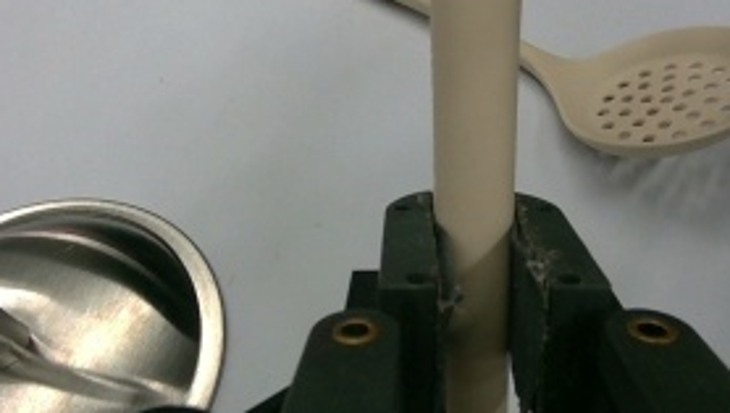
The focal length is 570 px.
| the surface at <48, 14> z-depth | 354 mm |
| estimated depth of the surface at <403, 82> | 319 mm |
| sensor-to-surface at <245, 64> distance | 328 mm |
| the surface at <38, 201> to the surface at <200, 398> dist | 128 mm |
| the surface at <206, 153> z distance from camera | 292 mm |
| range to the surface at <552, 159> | 286 mm |
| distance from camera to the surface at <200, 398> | 222 mm |
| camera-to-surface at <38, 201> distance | 277 mm |
